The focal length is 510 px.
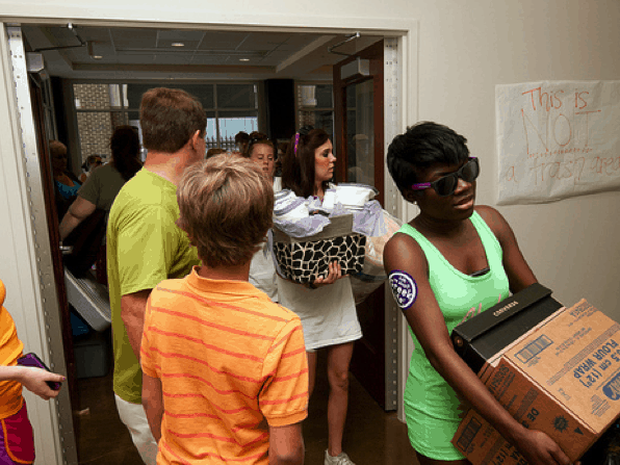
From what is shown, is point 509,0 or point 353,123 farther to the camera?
point 353,123

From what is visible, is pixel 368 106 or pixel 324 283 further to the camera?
pixel 368 106

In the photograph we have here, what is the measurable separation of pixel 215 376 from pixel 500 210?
220 cm

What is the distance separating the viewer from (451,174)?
1.27 meters

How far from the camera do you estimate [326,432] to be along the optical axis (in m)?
2.73

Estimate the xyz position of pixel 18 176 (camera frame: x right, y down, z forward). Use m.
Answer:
(-1.17, -0.22, 2.04)

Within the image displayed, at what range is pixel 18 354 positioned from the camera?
1316 mm

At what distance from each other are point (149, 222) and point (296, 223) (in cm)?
59

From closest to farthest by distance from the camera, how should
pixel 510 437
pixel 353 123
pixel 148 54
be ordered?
pixel 510 437 < pixel 353 123 < pixel 148 54

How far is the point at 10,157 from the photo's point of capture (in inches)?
79.3

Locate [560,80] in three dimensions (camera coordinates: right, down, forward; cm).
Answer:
(132, -80, 274)

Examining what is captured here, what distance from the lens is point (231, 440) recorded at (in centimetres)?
96

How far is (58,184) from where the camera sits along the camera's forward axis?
142 inches

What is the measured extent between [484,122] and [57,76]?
8.77 m

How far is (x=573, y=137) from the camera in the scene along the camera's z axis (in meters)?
2.80

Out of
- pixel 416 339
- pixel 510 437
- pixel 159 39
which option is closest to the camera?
pixel 510 437

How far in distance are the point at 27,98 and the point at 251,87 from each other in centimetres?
889

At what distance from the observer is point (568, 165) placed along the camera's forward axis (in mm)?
2811

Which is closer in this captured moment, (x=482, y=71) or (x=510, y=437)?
(x=510, y=437)

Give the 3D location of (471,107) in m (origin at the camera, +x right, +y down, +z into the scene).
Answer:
(0.81, -0.63, 2.61)

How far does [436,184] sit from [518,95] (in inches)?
66.4

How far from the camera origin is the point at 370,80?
282cm

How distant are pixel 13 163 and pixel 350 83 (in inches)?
74.6
